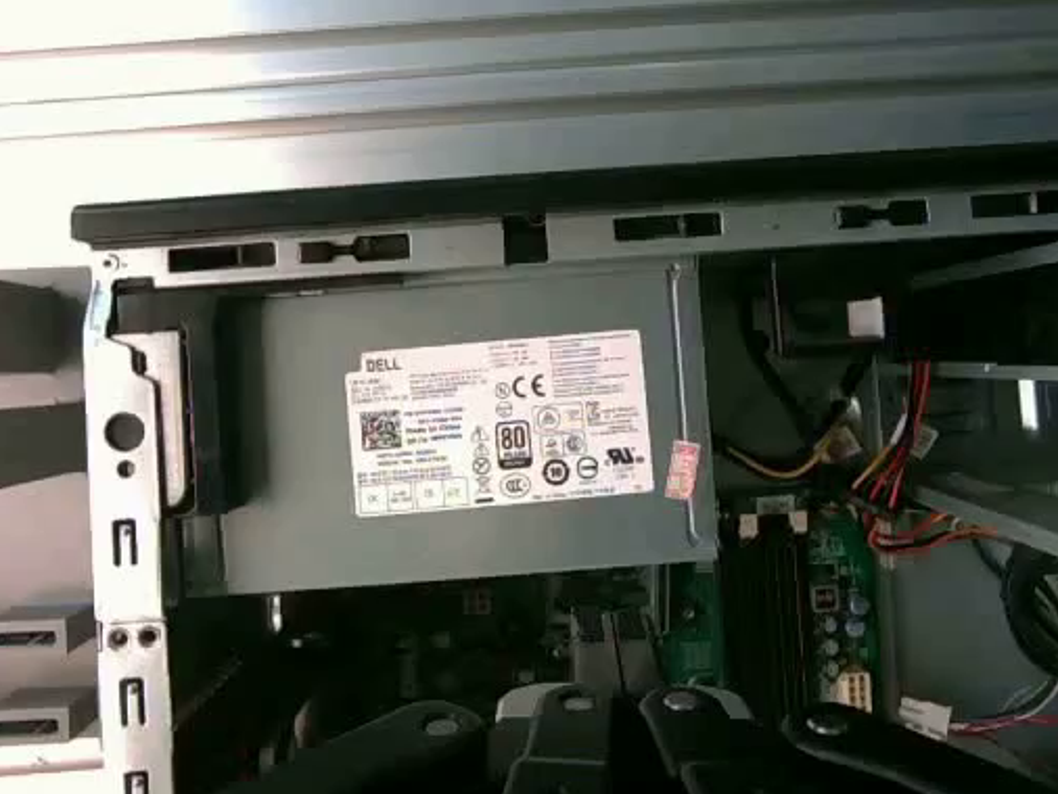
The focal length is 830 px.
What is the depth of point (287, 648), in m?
0.326
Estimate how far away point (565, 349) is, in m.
0.216
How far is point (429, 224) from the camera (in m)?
0.207
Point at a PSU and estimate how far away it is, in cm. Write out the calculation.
Pixel: (461, 439)
Endpoints: (239, 442), (706, 409)
Span in the image = √((706 − 239)² + (442 − 409)²) = 468 px
Physical span ≈ 12.2 cm
Depth = focal length × physical span / span in the image = 830 × 12.2 / 468 = 21.6 cm
